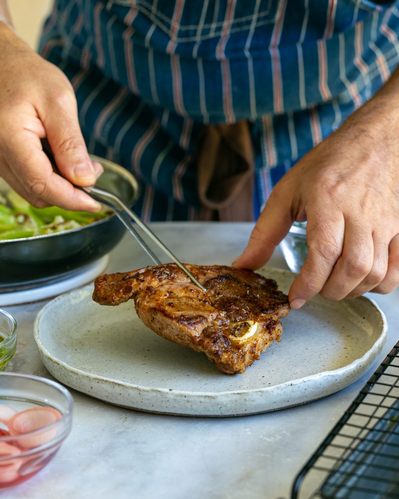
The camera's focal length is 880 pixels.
<question>Determine whether the glass bowl at (295, 246) or the white ceramic plate at (189, 373) is closer to the camera. Reply in plain English.</question>
<answer>In the comparison between the glass bowl at (295, 246) and the white ceramic plate at (189, 373), the closer to the camera is the white ceramic plate.</answer>
<question>What is the real-world size of the white ceramic plate at (189, 373) at its longest, in millimeters? Roughly is fine. Reply in plain English.</question>
<answer>Judging from the image, the white ceramic plate at (189, 373) is about 248 mm long.</answer>
